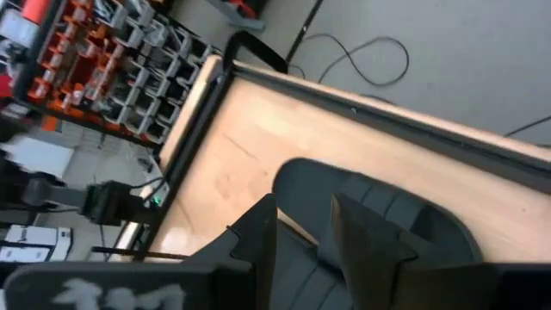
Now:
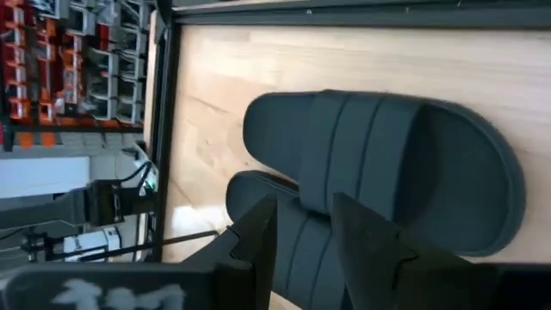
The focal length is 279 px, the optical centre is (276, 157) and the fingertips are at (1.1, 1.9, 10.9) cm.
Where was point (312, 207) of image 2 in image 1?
[326, 257]
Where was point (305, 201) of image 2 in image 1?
[319, 255]
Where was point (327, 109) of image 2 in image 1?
[357, 189]
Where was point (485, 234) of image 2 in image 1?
out of view
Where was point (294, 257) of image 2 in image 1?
[299, 295]
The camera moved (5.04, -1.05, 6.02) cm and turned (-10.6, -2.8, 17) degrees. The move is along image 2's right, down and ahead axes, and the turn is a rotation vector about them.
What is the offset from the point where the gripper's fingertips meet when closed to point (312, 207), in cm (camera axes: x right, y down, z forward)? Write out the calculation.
In image 1: (326, 257)
Lens distortion: small
With the camera's turn undone = (326, 257) rotated by (10.6, 2.8, -17) degrees = (357, 183)
Disparity in x = 357 - 312 = 45 px
Pixels from centre = 357 - 276 = 81 px
Depth = (focal length * move right - pixels from centre * move ahead) / disparity = (279 * 5.04 - 81 * 6.02) / 45 = (1406.16 - 487.62) / 45 = 918.54 / 45 = 20.4 cm
Right of the camera = (x - centre x) * depth / focal length = (312 - 276) * 20.4 / 279 = 2.6 cm
Down from the camera = (y - centre y) * depth / focal length = (207 - 157) * 20.4 / 279 = 3.7 cm
Offset = (right, down, depth) - fingertips = (2.6, 3.7, 20.4) - (1.1, 1.9, 10.9) = (1.5, 1.8, 9.5) cm
Between the fingers? no
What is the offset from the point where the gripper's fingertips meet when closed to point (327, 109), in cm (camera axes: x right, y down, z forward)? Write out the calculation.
In image 1: (357, 189)
Lens distortion: small
With the camera's turn undone = (357, 189) rotated by (10.6, 2.8, -17) degrees = (370, 110)
Disparity in x = 370 - 327 = 43 px
Pixels from centre = 370 - 276 = 94 px
Depth = (focal length * move right - pixels from centre * move ahead) / disparity = (279 * 5.04 - 94 * 6.02) / 43 = (1406.16 - 565.88) / 43 = 840.28 / 43 = 19.5 cm
Right of the camera = (x - centre x) * depth / focal length = (327 - 276) * 19.5 / 279 = 3.6 cm
Down from the camera = (y - centre y) * depth / focal length = (109 - 157) * 19.5 / 279 = -3.4 cm
Offset = (right, down, depth) - fingertips = (3.6, -3.4, 19.5) - (1.1, 1.9, 10.9) = (2.5, -5.3, 8.6) cm
Between the fingers? no
